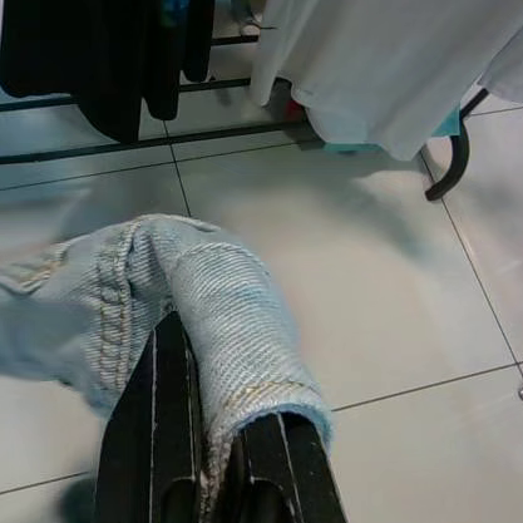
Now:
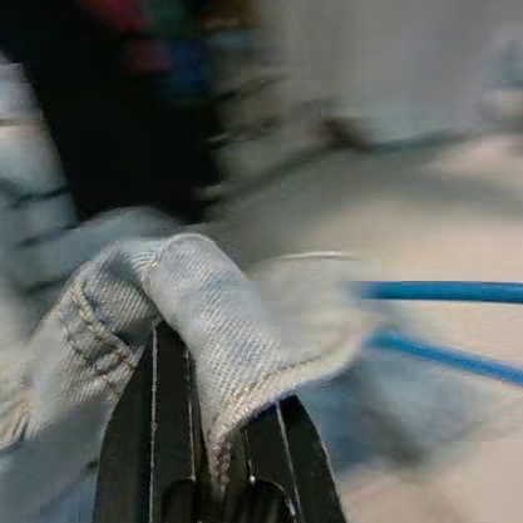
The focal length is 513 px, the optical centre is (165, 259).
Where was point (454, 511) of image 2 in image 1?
hidden
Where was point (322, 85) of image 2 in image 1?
[297, 65]
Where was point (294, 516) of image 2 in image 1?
on the gripper
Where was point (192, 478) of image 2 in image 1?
on the gripper
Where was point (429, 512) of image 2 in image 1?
hidden
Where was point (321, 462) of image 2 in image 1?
on the gripper
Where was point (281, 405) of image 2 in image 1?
on the gripper
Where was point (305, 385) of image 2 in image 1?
on the gripper
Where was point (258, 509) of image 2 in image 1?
on the gripper
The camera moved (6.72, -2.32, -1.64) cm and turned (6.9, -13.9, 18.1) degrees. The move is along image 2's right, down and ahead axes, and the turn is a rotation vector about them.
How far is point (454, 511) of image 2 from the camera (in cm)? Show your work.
In image 1: hidden, so can't triangulate
Estimated depth ≈ 76.7 cm
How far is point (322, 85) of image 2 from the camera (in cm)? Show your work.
In image 1: (297, 65)
Lens distortion: small
Without the rotation = (297, 65) rotated by (-6.9, 13.9, -18.1) degrees = (367, 68)
Shift in x = 367 - 322 = 45 px
Pixels from centre = 367 - 165 = 202 px
Depth = (focal length · move right - pixels from centre · move ahead) / shift = (513 · 6.72 - 202 · (-1.64)) / 45 = (3447.36 - (-331.28)) / 45 = 3778.64 / 45 = 84.0 cm
